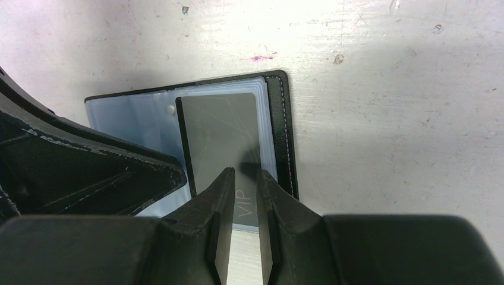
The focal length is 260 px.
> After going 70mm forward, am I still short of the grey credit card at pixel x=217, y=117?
No
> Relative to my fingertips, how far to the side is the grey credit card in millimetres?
For the grey credit card: 17mm to the left.
